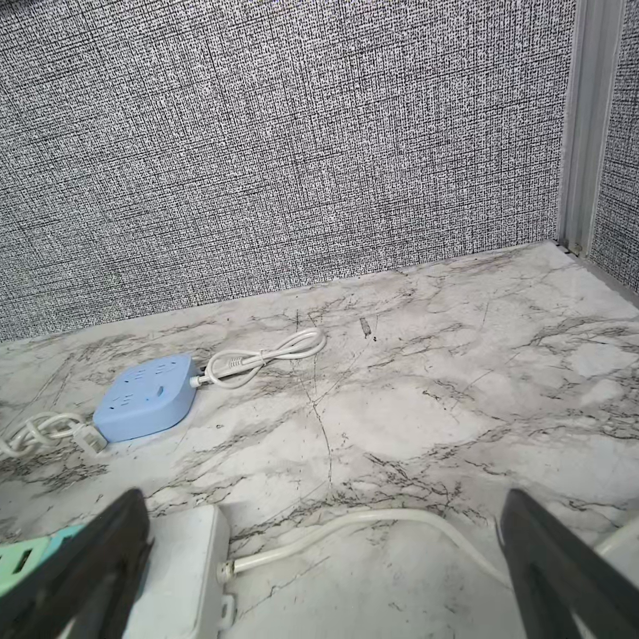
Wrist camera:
How far forward, along the gripper's axis, is the power strip at (180, 608) from the tips of the jaws?
52 mm
Please report the left/right offset of the blue socket block at (148, 398) from the gripper.
203 mm left
In image terms, is the power strip at (180, 608) left of the end effector? Answer yes or no.
yes
Estimate depth: the blue socket block at (148, 398).
395 mm
Vertical offset of the power strip at (180, 608) w.r.t. gripper axis, gripper frame.
154 mm down
